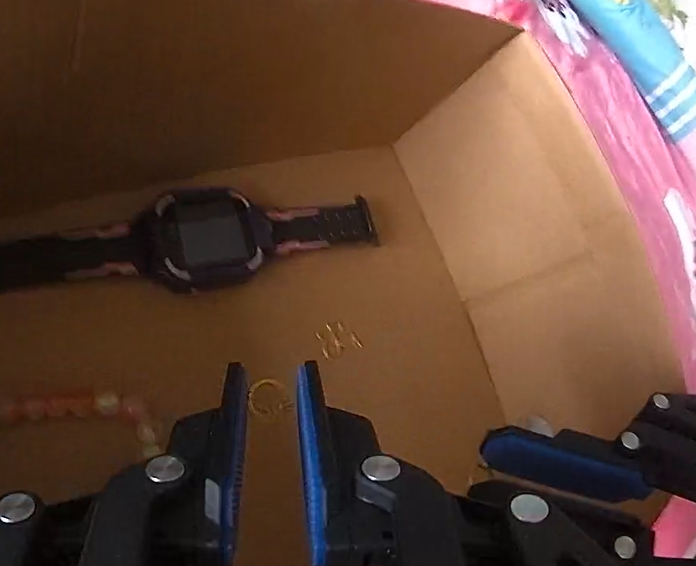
At what distance from the camera does the point at (532, 519) appear? Use cm. Leave out the unit.
7.0

what's the real distance the point at (532, 519) to the point at (216, 63)
Use cm. Leave out the unit.
14.6

Next: the point at (346, 192) or the point at (138, 248), which is closer to the camera?
point at (138, 248)

What is the depth value of the point at (553, 1)? Use cm. Leave out the unit.
49.7

